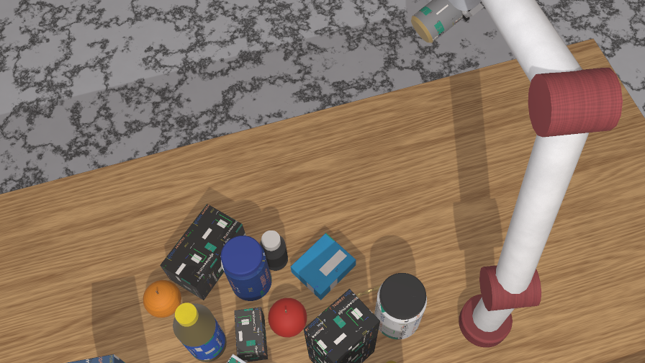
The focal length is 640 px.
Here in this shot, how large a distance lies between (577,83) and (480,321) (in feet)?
1.611

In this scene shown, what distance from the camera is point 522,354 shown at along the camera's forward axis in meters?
1.010

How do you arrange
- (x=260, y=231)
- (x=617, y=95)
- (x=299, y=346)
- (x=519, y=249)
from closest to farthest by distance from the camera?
(x=617, y=95) < (x=519, y=249) < (x=299, y=346) < (x=260, y=231)

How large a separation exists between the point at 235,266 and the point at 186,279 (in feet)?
0.350

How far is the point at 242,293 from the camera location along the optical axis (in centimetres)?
102.3

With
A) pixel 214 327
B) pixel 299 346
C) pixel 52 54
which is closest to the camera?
pixel 214 327

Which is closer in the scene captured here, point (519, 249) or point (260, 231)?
point (519, 249)

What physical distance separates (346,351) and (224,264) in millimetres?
232

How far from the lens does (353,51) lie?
2.283m

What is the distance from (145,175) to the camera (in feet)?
3.868

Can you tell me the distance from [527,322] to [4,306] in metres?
0.859

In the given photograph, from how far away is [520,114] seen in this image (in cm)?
122.0

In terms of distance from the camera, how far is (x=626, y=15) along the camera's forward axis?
7.636ft

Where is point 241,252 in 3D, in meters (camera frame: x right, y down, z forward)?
(-0.122, 0.106, 0.964)

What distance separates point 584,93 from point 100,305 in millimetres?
826

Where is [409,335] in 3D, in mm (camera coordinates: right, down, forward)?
(139, 245, 1020)

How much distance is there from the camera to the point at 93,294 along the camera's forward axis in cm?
107.4

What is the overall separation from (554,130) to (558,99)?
30 mm

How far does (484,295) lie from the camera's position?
0.879 meters

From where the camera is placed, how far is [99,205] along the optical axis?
115.2cm

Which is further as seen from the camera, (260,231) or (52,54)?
(52,54)

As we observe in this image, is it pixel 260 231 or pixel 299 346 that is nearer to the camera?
pixel 299 346

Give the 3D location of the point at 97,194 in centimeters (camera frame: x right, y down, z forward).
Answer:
(-40.7, 2.3, 116.3)
